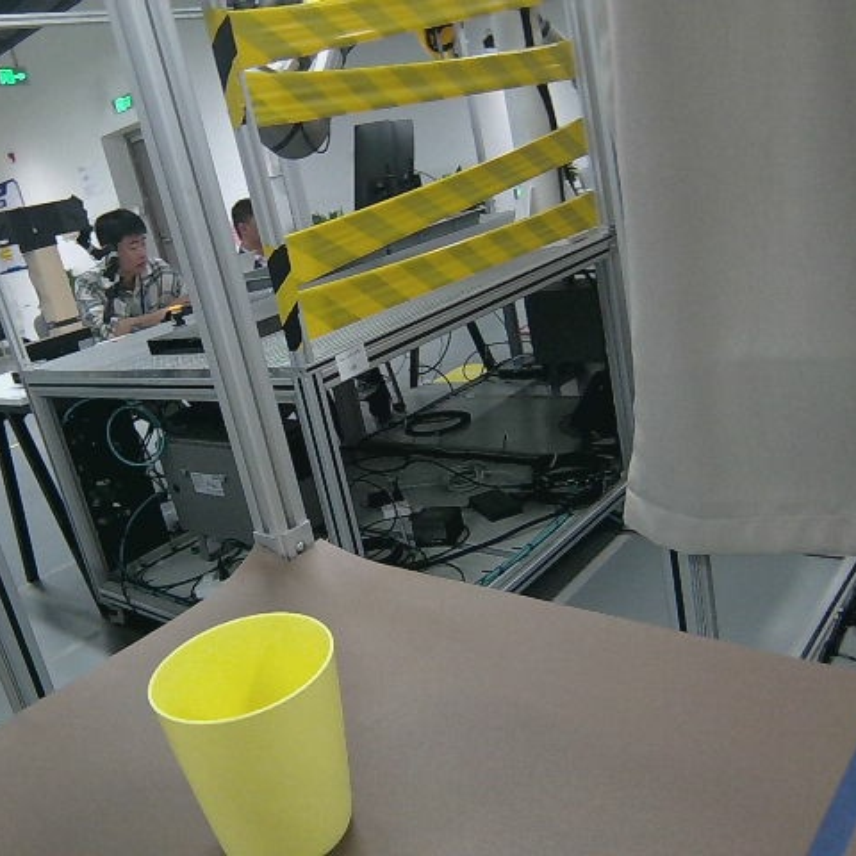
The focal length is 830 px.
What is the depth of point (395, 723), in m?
0.426
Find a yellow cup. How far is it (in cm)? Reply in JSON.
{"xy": [246, 696], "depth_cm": 38.3}
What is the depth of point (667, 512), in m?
1.023
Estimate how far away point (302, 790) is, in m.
0.331
